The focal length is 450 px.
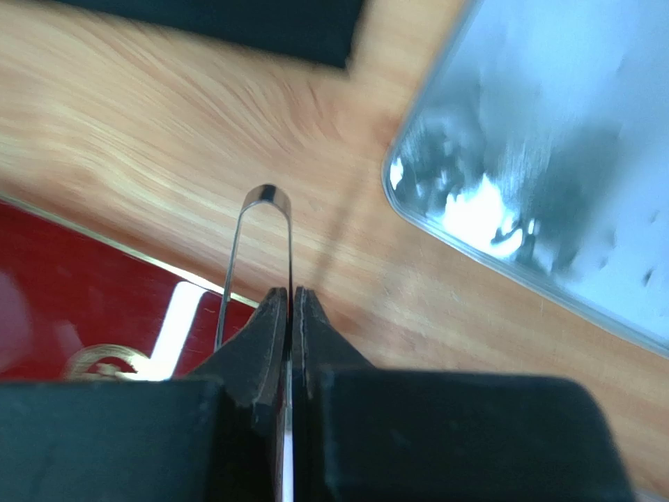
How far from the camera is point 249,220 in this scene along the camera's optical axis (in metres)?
0.229

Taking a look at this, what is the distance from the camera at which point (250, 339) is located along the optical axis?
0.319 ft

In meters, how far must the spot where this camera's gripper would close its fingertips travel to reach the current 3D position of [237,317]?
0.089

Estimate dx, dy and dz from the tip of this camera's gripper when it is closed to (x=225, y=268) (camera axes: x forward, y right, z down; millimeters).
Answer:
(81, -41, -7)

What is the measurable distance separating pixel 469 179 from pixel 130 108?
176 millimetres

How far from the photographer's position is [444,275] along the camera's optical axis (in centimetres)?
23.1

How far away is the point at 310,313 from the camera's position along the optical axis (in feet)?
0.381

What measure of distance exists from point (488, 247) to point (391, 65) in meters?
0.101

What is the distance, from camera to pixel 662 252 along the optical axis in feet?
0.760

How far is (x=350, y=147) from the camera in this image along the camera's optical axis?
8.94 inches

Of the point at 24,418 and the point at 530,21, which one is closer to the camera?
the point at 24,418

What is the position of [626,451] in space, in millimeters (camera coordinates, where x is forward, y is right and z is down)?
(238, 144, 100)

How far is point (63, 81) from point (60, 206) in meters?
0.067

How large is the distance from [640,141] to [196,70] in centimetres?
22.0

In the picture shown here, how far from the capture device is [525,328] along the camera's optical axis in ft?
0.766

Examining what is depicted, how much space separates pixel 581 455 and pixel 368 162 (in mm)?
204

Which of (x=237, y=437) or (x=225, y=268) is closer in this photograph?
(x=237, y=437)

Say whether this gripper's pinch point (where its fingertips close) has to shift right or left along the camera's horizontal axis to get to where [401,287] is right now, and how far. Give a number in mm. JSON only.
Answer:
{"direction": "right", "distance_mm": 49}

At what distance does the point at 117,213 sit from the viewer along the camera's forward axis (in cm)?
22.7

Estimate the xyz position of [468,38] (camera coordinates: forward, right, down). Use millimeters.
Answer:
(223, 64, -103)

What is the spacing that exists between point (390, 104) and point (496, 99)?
0.051 m

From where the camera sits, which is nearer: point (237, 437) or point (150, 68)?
point (237, 437)

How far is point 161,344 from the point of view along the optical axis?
0.230 meters

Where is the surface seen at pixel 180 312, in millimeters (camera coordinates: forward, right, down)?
(229, -81, 32)

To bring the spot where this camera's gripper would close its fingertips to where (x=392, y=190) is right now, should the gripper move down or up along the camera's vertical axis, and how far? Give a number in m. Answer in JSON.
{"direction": "up", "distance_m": 0.046}
